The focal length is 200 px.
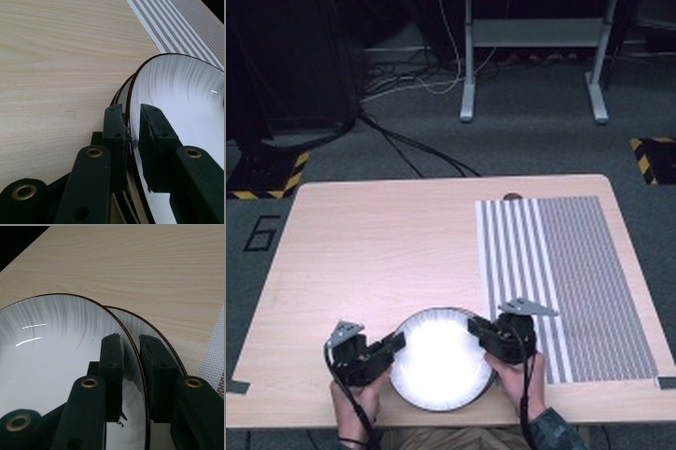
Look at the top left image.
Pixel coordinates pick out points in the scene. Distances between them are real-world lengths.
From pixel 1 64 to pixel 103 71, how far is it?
0.302ft

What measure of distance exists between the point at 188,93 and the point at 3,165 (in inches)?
5.94

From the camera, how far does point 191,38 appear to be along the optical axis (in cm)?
37.0

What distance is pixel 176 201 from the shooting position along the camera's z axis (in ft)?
0.23

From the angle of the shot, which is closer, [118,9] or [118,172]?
[118,172]

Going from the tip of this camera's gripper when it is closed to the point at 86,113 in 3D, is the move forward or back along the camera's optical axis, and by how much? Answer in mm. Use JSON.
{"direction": "forward", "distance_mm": 55}

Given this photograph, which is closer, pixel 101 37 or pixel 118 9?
pixel 101 37

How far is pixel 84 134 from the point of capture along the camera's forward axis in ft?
0.51

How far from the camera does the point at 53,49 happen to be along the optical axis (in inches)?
7.70

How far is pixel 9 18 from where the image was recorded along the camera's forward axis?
0.640 feet

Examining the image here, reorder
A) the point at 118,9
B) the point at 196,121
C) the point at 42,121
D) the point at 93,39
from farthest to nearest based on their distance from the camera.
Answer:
1. the point at 118,9
2. the point at 93,39
3. the point at 196,121
4. the point at 42,121

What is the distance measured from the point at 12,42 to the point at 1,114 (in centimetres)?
7.6

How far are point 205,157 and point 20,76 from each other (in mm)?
148

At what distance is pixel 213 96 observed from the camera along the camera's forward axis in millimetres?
182

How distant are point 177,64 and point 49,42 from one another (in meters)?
0.12

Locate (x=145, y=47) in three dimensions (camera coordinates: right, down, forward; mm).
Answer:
(45, -89, 276)

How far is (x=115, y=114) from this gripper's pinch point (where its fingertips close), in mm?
19

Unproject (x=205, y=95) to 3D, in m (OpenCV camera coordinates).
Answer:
(0.085, -0.015, 0.182)

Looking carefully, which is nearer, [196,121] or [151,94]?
[151,94]

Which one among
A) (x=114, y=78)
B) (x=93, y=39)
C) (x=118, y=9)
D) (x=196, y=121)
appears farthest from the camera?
(x=118, y=9)

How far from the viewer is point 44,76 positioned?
0.17 meters

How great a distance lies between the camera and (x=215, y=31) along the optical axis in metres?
0.47

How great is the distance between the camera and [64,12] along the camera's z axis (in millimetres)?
241

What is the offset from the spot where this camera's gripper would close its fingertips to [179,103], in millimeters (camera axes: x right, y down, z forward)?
(47, -14, 61)

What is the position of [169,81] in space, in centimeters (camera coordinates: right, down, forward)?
(4.8, -2.5, 16.7)

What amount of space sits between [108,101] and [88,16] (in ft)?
0.45

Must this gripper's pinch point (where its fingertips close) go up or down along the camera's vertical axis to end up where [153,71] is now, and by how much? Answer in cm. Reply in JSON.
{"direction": "up", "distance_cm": 3.9}
